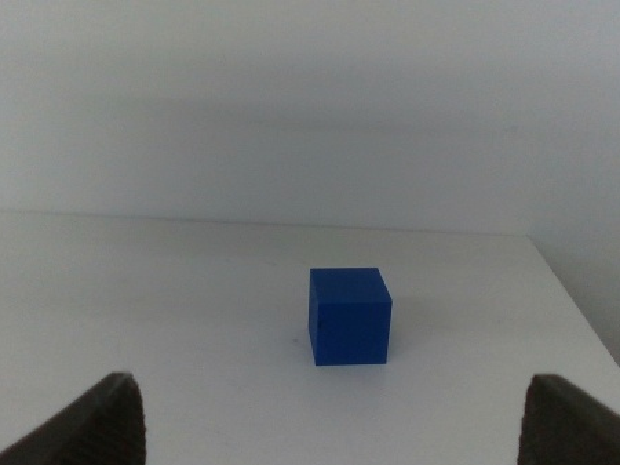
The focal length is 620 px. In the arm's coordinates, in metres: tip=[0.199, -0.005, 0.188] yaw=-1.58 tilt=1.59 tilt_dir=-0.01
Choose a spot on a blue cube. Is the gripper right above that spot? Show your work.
Blue cube: at (347, 316)
Going straight down, the gripper lands: below the image
Gap right in the image ≈ 0.023 m
Gap up in the image ≈ 0.276 m
Image right, in the arm's axes = (cos(yaw), sin(yaw)) = (cos(-1.58), sin(-1.58)) = (-0.009, -1.000)
Image up, in the arm's axes = (-sin(yaw), cos(yaw)) = (1.000, -0.009)
Move = gap right * image right + gap up * image up = 0.023 * (-0.009, -1.000) + 0.276 * (1.000, -0.009) = (0.276, -0.025) m
Goal = tip + move = (0.199, -0.005) + (0.276, -0.025) = (0.475, -0.030) m
Distance to move = sqrt(0.276^2 + (-0.025)^2) = 0.277 m
Lined up (within 0.02 m)? 0.277 >= 0.02, so no
